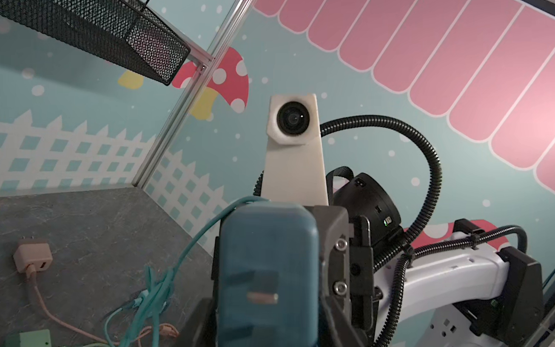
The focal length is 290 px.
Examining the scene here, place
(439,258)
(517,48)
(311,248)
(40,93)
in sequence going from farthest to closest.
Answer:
1. (517,48)
2. (40,93)
3. (439,258)
4. (311,248)

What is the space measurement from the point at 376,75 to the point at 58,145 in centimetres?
77.8

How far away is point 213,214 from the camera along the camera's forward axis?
34.24 inches

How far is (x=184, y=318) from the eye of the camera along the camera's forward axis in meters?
0.572

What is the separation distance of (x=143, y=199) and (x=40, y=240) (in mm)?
339

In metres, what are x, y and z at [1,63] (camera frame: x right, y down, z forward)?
(-0.454, -0.169, 0.437)

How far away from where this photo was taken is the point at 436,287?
0.329 meters

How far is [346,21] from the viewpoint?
759 mm

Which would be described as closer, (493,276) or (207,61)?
(493,276)

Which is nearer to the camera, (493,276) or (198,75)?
(493,276)

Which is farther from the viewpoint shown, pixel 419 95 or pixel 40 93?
pixel 419 95

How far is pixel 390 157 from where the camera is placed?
738 millimetres

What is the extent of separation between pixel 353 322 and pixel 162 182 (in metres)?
0.852

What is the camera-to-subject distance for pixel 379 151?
0.744 metres

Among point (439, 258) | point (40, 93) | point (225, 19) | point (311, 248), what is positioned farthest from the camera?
point (225, 19)

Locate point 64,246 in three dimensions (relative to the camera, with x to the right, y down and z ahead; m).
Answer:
(-0.396, 0.126, 0.523)

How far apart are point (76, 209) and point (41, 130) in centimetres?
17.0

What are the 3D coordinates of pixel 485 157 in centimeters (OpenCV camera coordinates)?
(48.4, -3.9, 68.8)

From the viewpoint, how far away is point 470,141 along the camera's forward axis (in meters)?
0.694

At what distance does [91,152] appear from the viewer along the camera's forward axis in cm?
69.7

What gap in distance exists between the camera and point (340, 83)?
76.7 centimetres

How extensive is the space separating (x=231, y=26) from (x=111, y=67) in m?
0.375

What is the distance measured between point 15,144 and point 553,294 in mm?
1146
